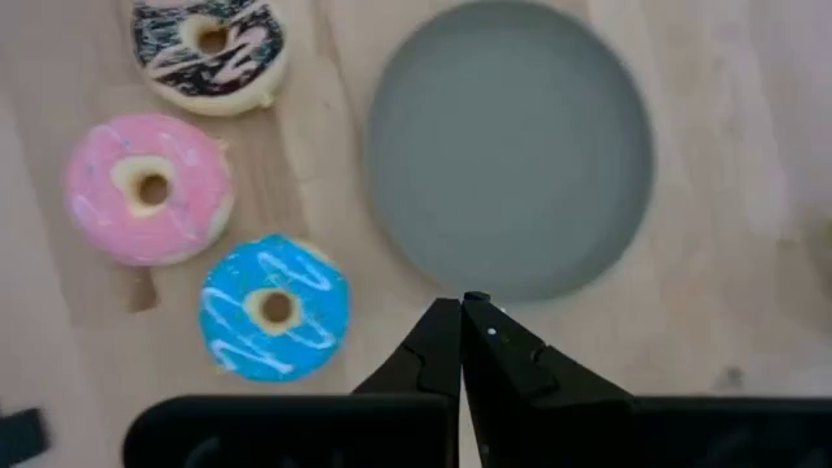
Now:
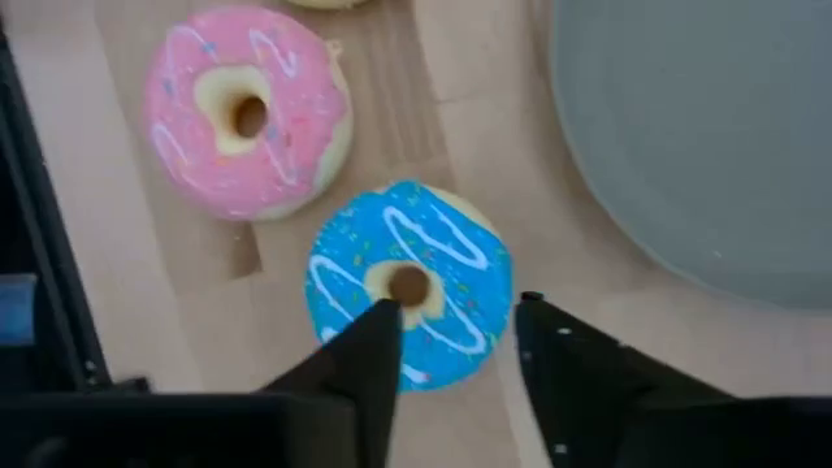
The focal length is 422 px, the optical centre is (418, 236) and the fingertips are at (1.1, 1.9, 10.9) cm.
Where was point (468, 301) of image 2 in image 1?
[318, 312]
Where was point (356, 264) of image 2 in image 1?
[239, 292]
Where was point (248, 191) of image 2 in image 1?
[153, 243]
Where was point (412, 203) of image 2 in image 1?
[279, 249]
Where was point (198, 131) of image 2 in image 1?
[112, 201]
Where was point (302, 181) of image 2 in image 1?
[197, 235]
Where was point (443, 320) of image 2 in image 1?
[302, 327]
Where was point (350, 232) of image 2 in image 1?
[233, 270]
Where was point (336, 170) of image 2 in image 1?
[222, 228]
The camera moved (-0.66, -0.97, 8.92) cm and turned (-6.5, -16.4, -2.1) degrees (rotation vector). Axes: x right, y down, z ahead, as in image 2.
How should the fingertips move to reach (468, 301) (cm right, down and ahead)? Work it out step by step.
Match in image 1: (318, 312)
Lens distortion: small
With the camera's turn undone = (318, 312) rotated by (6.5, 16.4, 2.1) degrees = (439, 260)
Parallax in y = 260 − 301 = -41 px
Pixels from centre = 260 − 236 = 24 px
Depth = (focal length × move down − pixels from centre × move ahead) ÷ parallax = (422 × (-0.97) − 24 × 8.92) ÷ (-41) = (-409.34 − 214.08) ÷ (-41) = -623.42 ÷ (-41) = 15.2 cm
Right of the camera = (x − centre x) × depth ÷ focal length = (468 − 418) × 15.2 ÷ 422 = 1.8 cm
Down from the camera = (y − centre y) × depth ÷ focal length = (301 − 236) × 15.2 ÷ 422 = 2.3 cm
Offset = (right, down, depth) − fingertips = (1.8, 2.3, 15.2) − (1.1, 1.9, 10.9) = (0.7, 0.4, 4.3) cm
Is that point where the fingertips would close? no
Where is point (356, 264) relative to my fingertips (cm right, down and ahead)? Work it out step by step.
Match in image 1: (239, 292)
Lens distortion: small
With the camera's turn undone = (239, 292) rotated by (6.5, 16.4, 2.1) degrees = (369, 237)
Parallax in y = 237 − 264 = -27 px
Pixels from centre = 237 − 236 = 1 px
Depth = (focal length × move down − pixels from centre × move ahead) ÷ parallax = (422 × (-0.97) − 1 × 8.92) ÷ (-27) = (-409.34 − 8.92) ÷ (-27) = -418.26 ÷ (-27) = 15.5 cm
Right of the camera = (x − centre x) × depth ÷ focal length = (356 − 418) × 15.5 ÷ 422 = -2.3 cm
Down from the camera = (y − centre y) × depth ÷ focal length = (264 − 236) × 15.5 ÷ 422 = 1.0 cm
Offset = (right, down, depth) − fingertips = (-2.3, 1.0, 15.5) − (1.1, 1.9, 10.9) = (-3.4, -0.9, 4.6) cm
Is that point where the fingertips would close? no
